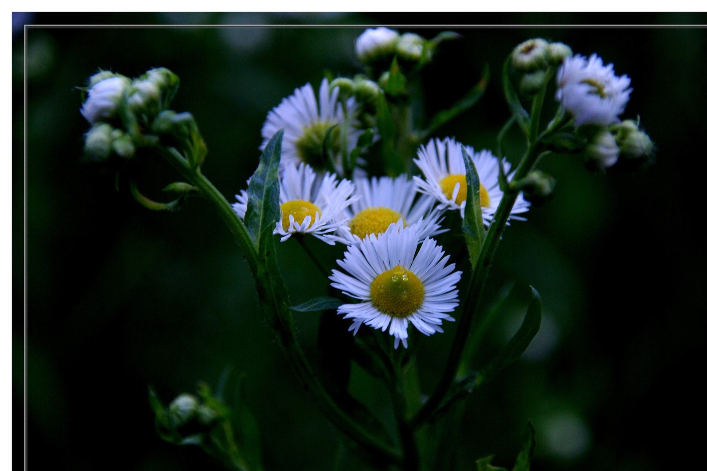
> How long is the green stem at (280,314) from one end to the other (centimetres)? Reply in plain English.
5.1 centimeters, roughly.
> How wide must the gripper open to fit around the curved stem at (476,290) (centimetres)? Reply in plain English.
About 0.2 centimeters.
